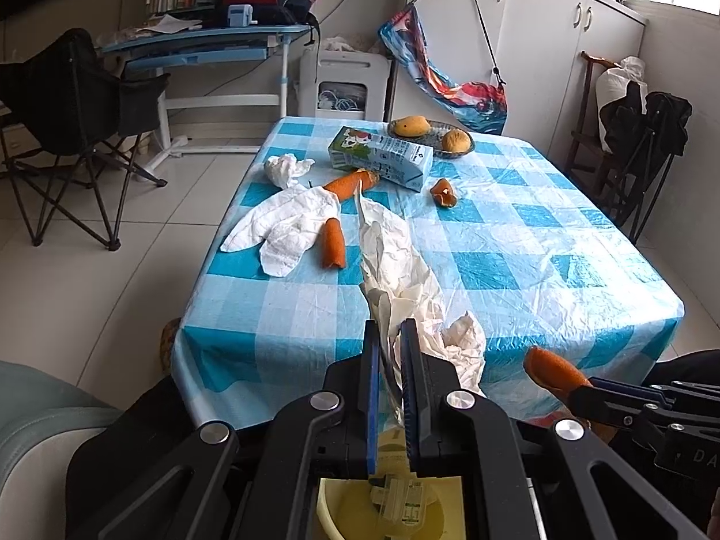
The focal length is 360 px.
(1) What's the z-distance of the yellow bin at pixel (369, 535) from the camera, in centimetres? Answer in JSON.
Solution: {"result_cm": 40.3}
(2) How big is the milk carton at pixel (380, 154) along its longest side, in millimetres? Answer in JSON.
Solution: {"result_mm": 125}
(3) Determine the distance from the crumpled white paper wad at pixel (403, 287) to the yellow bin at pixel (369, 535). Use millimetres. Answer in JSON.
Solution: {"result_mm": 508}
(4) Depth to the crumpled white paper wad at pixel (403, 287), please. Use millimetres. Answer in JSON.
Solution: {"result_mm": 133}
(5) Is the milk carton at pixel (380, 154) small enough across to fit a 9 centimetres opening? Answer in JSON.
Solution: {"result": true}
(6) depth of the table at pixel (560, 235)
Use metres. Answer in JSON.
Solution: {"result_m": 0.384}
